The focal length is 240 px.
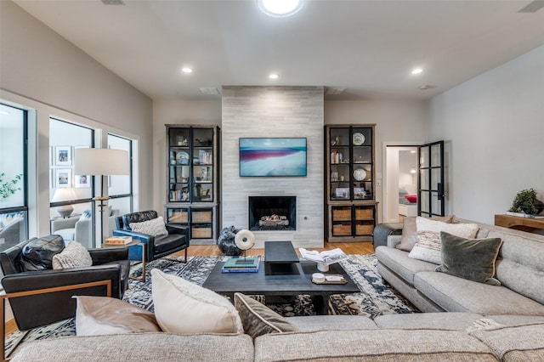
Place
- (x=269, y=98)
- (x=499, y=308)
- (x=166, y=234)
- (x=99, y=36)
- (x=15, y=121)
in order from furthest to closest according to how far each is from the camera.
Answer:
(x=269, y=98) > (x=166, y=234) > (x=99, y=36) > (x=15, y=121) > (x=499, y=308)

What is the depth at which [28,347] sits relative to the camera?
625 millimetres

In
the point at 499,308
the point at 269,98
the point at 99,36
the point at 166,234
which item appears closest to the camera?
the point at 499,308

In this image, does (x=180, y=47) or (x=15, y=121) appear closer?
(x=15, y=121)

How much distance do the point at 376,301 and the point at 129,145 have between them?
455 cm

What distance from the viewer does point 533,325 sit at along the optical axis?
81 cm

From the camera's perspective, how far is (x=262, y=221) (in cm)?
448

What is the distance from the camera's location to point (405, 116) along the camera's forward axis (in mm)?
5180

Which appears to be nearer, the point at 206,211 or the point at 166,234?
the point at 166,234

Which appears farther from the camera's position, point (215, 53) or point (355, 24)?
point (215, 53)

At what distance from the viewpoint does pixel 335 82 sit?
4.12 m

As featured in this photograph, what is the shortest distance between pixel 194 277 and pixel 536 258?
125 inches

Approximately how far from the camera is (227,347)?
651mm

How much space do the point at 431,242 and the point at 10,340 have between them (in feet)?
11.9

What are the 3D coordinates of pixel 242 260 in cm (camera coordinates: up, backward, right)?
(-80, -239, -29)

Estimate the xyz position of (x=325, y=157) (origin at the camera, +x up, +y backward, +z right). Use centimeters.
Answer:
(47, -478, 108)

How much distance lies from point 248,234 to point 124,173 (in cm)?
167

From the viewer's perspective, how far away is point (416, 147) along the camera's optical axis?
17.3 feet

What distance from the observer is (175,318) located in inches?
32.9

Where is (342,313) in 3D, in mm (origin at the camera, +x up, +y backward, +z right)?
(-1181, -2127, 627)

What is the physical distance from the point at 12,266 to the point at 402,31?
4123 mm

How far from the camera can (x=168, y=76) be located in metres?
3.81

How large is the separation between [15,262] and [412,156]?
10.3m
